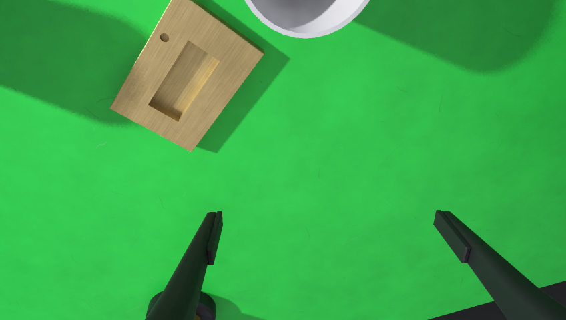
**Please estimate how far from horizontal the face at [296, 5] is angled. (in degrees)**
81°

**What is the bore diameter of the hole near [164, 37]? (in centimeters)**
0.7 cm

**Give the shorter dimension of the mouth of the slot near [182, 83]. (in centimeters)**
2.9 cm

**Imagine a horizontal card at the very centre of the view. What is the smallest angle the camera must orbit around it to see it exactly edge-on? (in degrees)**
55°

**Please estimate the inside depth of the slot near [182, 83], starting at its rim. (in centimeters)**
1.0 cm

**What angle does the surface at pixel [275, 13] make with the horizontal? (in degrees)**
81°

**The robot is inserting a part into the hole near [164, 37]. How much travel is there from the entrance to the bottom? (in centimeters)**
0.4 cm

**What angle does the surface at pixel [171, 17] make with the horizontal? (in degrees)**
0°

